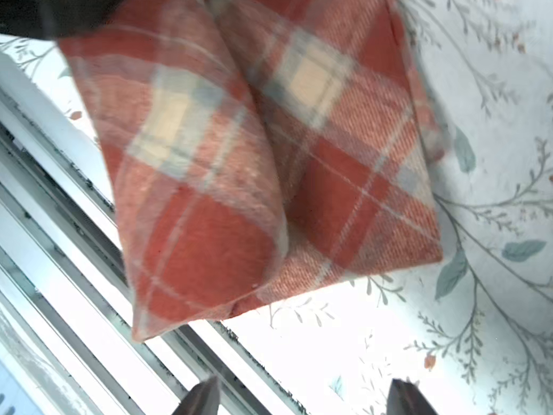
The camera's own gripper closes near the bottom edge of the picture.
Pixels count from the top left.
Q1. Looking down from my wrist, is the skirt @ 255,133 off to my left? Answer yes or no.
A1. Yes

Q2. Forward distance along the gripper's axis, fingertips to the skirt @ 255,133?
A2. I'd say 0.099 m.

